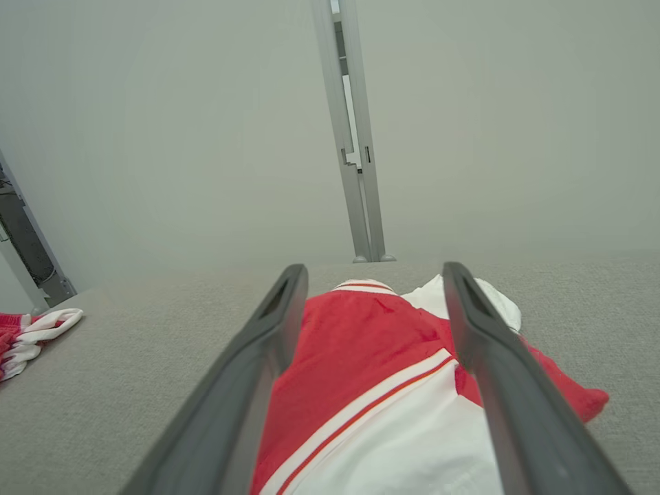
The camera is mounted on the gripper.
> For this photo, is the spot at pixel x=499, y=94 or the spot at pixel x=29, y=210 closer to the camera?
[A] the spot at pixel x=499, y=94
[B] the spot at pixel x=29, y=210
[A] the spot at pixel x=499, y=94
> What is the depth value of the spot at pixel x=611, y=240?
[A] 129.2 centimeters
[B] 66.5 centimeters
[B] 66.5 centimeters
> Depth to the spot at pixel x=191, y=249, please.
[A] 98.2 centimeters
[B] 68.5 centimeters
[A] 98.2 centimeters
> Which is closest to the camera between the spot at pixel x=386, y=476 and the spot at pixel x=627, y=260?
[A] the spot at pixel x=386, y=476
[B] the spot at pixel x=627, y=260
[A] the spot at pixel x=386, y=476
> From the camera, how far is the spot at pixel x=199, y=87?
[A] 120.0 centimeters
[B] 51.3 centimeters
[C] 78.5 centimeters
[C] 78.5 centimeters
